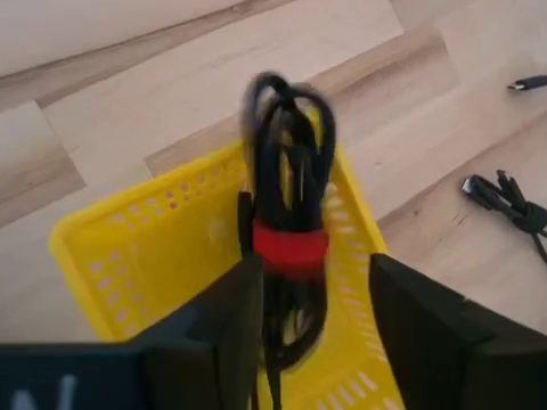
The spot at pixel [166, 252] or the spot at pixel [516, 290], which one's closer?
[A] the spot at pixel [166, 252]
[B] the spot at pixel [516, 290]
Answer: [A] the spot at pixel [166, 252]
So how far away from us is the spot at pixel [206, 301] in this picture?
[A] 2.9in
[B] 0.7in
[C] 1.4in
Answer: [A] 2.9in
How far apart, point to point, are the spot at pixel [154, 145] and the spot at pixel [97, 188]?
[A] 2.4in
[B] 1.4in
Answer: [B] 1.4in
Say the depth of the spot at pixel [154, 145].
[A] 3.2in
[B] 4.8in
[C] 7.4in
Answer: [C] 7.4in
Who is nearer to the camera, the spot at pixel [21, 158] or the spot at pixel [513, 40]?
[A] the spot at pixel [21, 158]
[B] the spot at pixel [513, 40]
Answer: [A] the spot at pixel [21, 158]
